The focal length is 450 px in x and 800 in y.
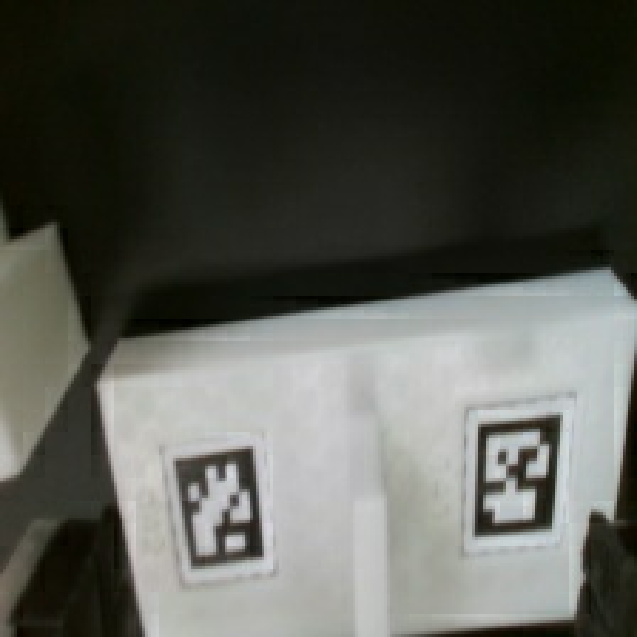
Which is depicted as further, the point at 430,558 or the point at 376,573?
the point at 430,558

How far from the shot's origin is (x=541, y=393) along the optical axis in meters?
0.105

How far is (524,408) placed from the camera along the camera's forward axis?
0.106 m

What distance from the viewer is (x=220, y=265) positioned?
112 mm

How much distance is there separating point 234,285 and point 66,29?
4.8cm

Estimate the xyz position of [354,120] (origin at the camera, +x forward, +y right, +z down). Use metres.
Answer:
(0.104, 0.007, -0.025)

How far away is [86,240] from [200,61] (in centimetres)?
3.9

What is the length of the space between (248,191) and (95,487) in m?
0.068

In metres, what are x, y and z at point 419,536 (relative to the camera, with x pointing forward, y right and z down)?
(0.115, 0.025, 0.032)

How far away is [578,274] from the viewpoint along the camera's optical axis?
11.1 cm

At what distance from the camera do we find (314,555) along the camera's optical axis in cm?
11.7

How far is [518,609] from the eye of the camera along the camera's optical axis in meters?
0.121

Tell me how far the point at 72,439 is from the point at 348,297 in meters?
0.079

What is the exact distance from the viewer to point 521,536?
0.115m

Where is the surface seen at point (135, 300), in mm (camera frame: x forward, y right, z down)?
(115, -48, -2)

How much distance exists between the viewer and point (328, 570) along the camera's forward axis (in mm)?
118

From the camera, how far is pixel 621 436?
10.8 cm

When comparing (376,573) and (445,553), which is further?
(445,553)

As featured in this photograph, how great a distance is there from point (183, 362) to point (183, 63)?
0.039 meters

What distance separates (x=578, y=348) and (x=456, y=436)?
0.096 feet
